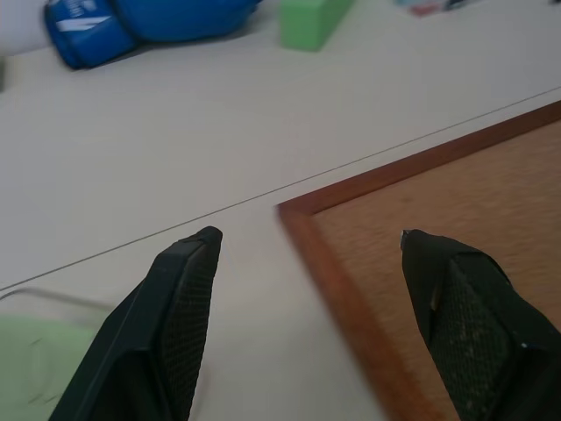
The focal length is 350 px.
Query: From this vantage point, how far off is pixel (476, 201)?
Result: 10.6in.
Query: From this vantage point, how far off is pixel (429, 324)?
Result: 3.3in.
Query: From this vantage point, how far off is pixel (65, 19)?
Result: 17.7in.
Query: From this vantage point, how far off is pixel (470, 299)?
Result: 2.6in.
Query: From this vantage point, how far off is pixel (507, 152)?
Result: 11.9in.
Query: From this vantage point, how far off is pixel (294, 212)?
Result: 11.0in.
